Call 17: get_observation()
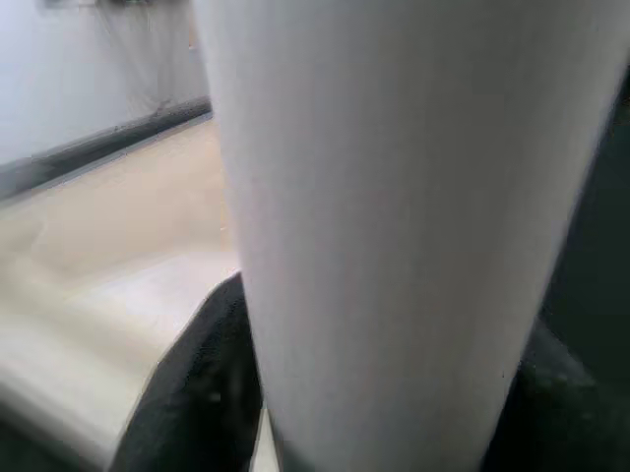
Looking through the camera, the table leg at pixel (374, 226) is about 4.5 cm away.
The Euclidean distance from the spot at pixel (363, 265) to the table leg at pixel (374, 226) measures 0.5 cm.
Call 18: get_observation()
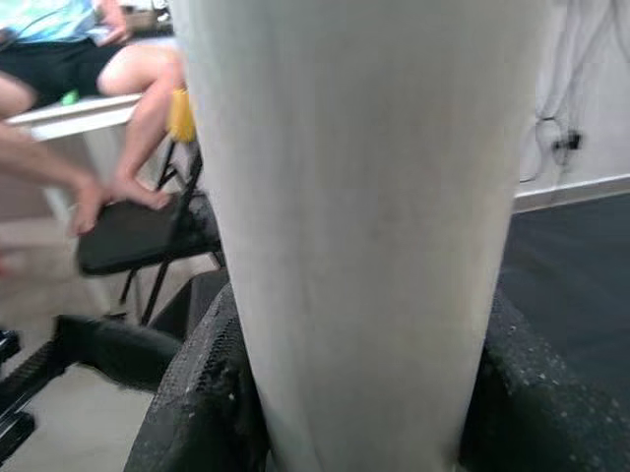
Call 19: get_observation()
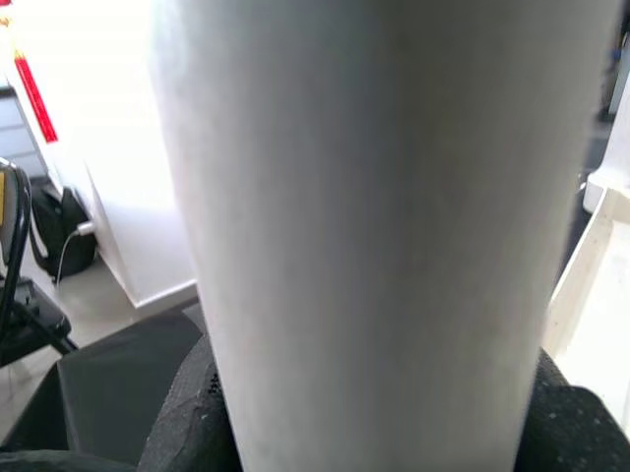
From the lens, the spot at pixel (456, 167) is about 4.5 cm away.
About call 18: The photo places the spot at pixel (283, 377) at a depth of 5.8 cm.
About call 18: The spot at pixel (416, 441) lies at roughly 6.1 cm from the camera.
